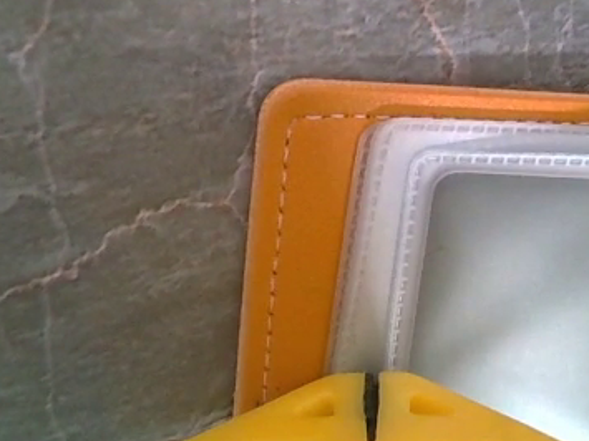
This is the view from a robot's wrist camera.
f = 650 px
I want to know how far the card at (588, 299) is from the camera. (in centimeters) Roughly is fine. 9 centimeters
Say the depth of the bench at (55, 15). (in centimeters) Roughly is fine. 6 centimeters
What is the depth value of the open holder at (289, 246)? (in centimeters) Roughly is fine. 8 centimeters
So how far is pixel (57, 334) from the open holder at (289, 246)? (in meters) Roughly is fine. 0.03 meters
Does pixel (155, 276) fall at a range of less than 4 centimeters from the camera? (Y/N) N
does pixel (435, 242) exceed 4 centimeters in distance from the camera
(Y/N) Y
